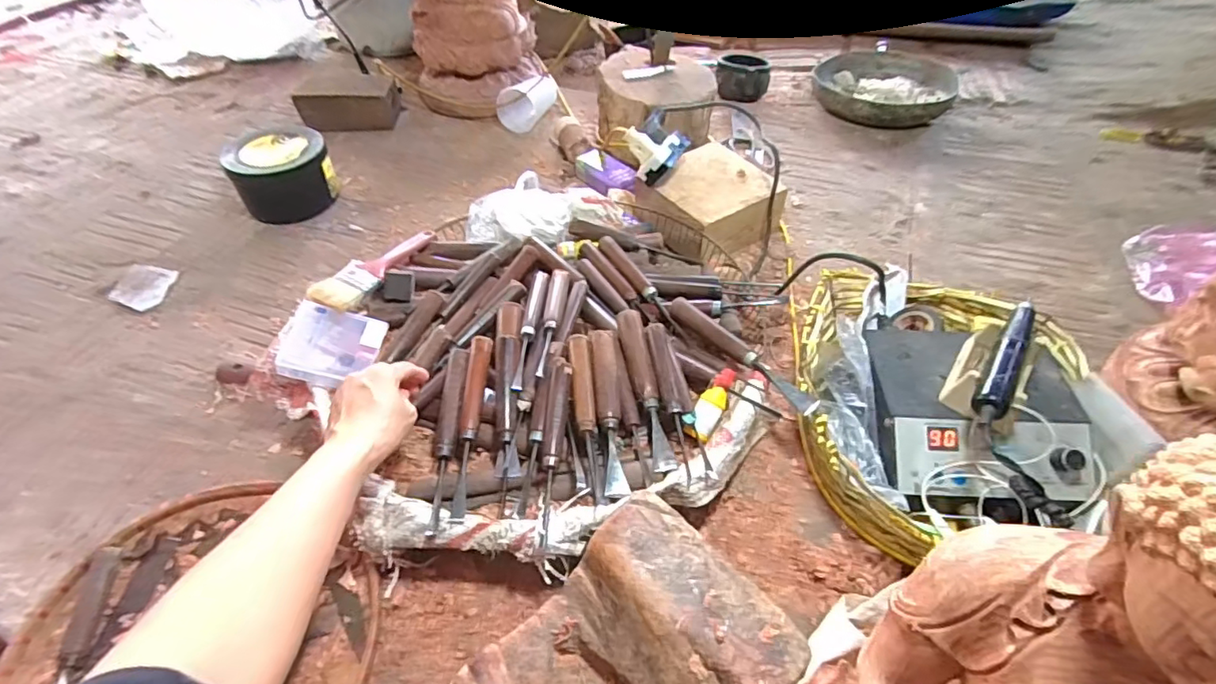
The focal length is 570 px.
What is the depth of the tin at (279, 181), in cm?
91.5
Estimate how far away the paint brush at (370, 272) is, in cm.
67.2
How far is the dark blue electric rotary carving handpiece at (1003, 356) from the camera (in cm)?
49.7
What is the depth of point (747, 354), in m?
0.58
